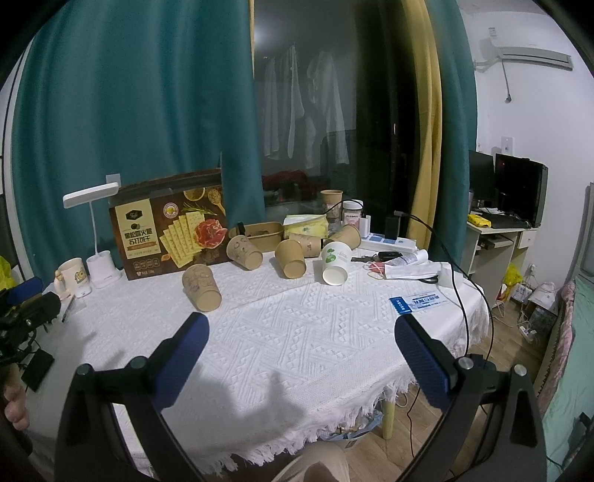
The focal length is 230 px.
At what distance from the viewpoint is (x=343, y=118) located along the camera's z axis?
122.5 cm

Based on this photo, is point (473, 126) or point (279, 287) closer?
point (279, 287)

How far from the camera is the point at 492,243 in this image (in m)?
0.90

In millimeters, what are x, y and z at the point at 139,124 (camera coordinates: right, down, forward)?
(-471, -363, 467)

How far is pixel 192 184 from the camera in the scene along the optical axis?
1.689ft

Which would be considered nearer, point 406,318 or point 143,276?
point 406,318

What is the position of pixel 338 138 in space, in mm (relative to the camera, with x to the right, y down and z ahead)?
(233, -661, 1252)

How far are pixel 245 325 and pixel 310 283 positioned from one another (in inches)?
7.17

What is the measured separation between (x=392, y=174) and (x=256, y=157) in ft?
2.49

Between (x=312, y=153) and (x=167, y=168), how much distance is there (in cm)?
81.2

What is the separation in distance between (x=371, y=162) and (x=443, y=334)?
109.3 centimetres

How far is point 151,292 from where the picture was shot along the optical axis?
469 mm

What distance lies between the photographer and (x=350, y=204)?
708 millimetres

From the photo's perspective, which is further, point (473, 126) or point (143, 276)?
point (473, 126)

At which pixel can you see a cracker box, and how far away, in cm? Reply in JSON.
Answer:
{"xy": [169, 230], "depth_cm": 52.5}

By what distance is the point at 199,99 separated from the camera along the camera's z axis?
521 mm

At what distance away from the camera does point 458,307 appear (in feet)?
1.21

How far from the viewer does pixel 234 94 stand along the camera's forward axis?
0.51m
